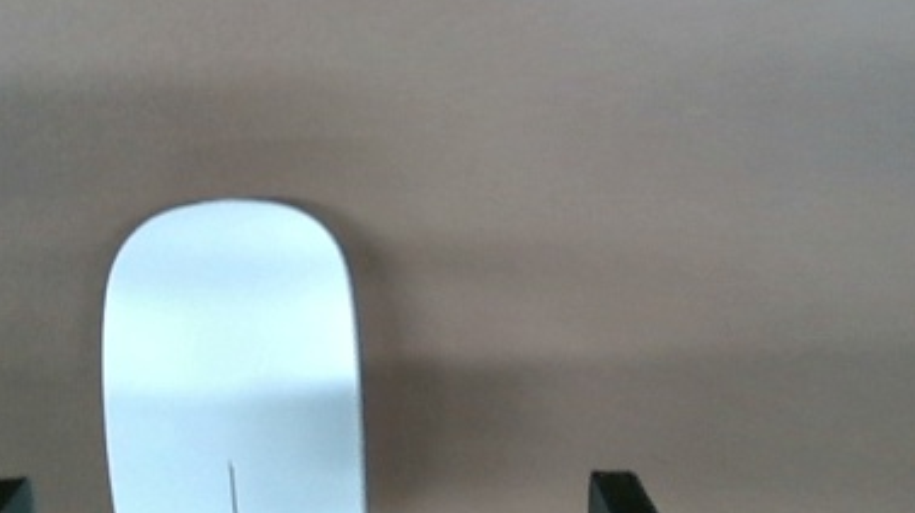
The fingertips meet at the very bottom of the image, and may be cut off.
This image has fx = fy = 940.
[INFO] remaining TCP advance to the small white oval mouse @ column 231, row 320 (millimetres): 49
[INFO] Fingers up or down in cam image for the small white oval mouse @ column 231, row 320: up
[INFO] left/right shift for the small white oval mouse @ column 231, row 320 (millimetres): left: 22
